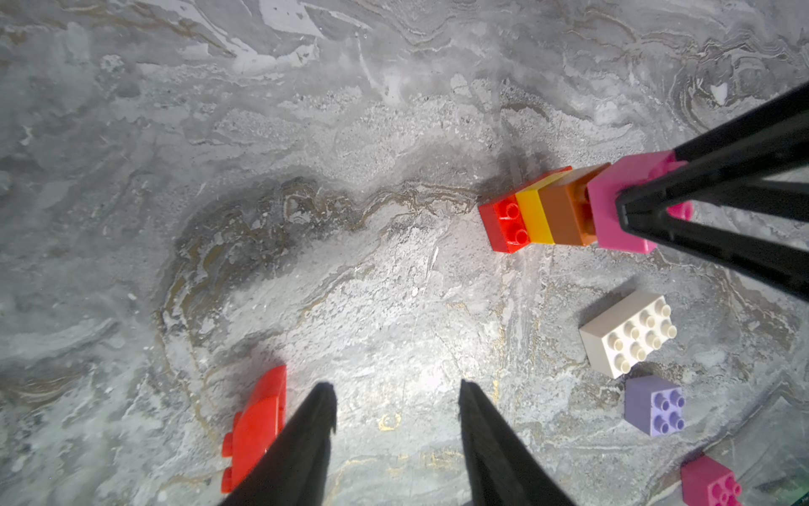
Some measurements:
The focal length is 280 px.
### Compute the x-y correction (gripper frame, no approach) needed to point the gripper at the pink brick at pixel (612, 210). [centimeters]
The alignment correction needed for the pink brick at pixel (612, 210) in the gripper's own frame is 9.8 cm to the right and 4.1 cm up.

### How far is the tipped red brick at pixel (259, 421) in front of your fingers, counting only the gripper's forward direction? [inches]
Around 0.7 in forward.

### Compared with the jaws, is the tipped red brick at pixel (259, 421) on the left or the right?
Looks like left.

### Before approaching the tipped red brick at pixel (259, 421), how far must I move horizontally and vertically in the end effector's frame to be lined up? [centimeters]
The sideways and vertical offset from the gripper's axis to the tipped red brick at pixel (259, 421) is 6.4 cm to the left and 4.0 cm down.

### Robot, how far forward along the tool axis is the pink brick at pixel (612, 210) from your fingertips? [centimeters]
5.8 cm ahead.

